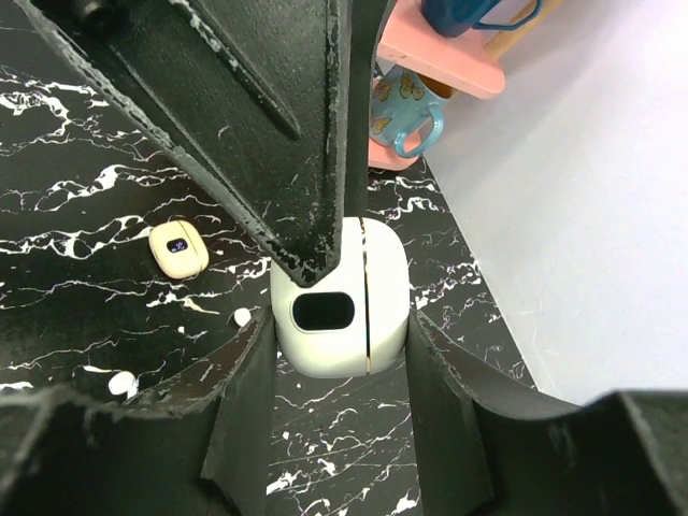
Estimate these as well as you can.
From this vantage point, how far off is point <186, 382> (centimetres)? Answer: 8.5
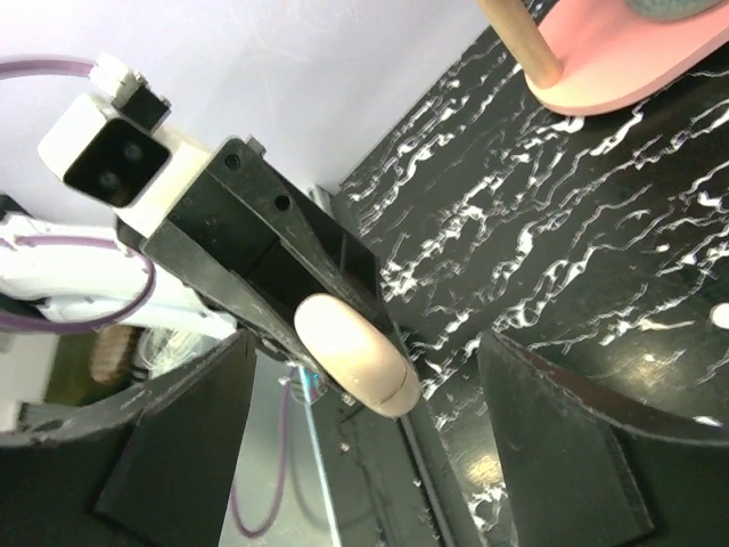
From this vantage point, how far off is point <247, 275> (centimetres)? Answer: 24.0
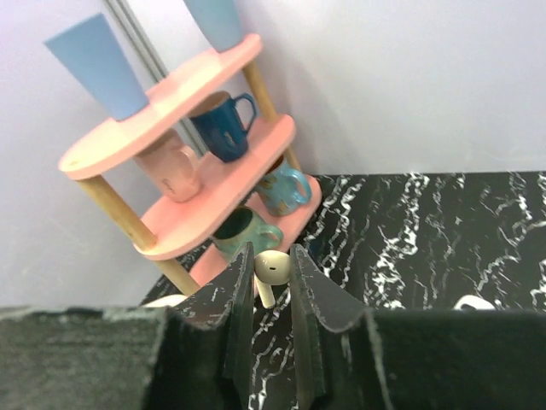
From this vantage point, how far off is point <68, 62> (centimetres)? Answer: 43.5
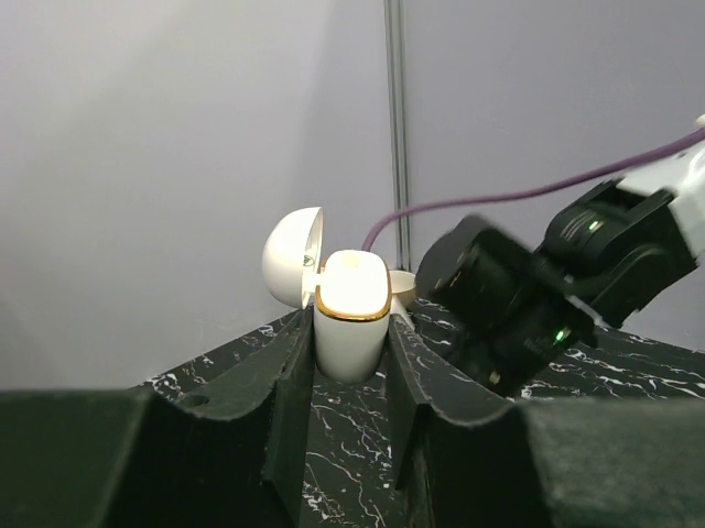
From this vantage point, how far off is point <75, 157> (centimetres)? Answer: 58.1
